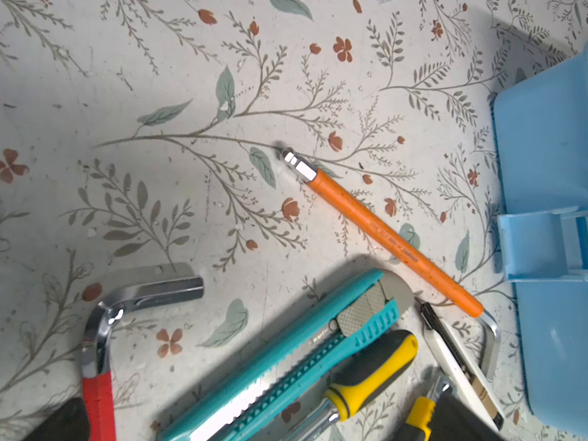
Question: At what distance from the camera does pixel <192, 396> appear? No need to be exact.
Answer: 15 cm

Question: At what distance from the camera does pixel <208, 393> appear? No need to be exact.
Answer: 16 cm

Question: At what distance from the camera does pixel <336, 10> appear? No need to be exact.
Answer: 23 cm

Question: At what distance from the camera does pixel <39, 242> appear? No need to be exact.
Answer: 13 cm

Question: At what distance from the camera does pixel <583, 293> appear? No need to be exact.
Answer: 26 cm

